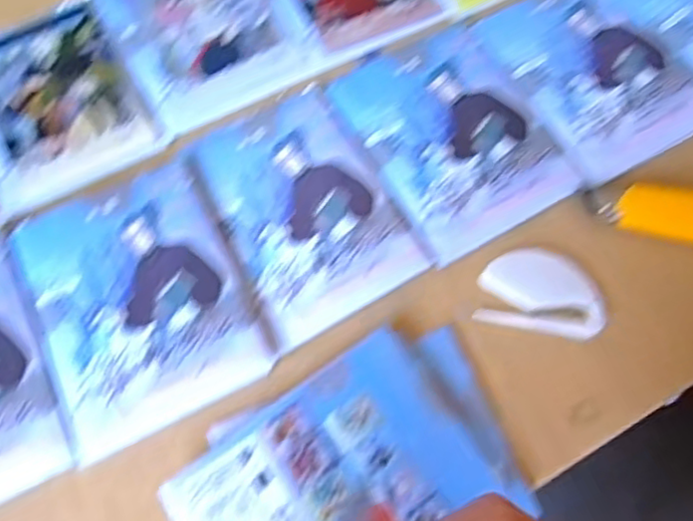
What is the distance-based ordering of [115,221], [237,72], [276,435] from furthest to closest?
[237,72]
[115,221]
[276,435]

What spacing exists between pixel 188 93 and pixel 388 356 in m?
0.219

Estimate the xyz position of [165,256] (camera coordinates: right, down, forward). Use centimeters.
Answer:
(-10.4, -0.3, 39.0)

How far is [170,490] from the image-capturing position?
351 millimetres

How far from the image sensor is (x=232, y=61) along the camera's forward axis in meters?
0.447

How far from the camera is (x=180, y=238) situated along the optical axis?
15.47 inches

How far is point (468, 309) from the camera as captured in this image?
387mm

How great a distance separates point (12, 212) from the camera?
0.411 meters

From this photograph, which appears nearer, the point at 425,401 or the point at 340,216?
the point at 425,401

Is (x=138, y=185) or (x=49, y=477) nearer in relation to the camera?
(x=49, y=477)

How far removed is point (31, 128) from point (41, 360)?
0.510 feet

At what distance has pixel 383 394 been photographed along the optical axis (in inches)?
14.30

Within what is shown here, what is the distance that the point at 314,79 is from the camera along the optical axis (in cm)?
44.5

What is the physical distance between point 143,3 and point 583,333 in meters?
0.366

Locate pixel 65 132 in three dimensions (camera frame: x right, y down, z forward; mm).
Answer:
(-181, -83, 431)

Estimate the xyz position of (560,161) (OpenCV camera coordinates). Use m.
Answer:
(0.135, -0.062, 0.408)

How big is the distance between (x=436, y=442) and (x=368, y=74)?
237mm

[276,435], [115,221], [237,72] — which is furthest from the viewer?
[237,72]

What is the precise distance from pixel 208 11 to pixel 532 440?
35.1 centimetres

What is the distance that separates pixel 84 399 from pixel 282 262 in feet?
0.421

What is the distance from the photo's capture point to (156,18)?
0.458m

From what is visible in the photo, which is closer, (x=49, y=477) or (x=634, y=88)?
(x=49, y=477)

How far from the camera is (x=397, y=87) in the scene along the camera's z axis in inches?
16.88
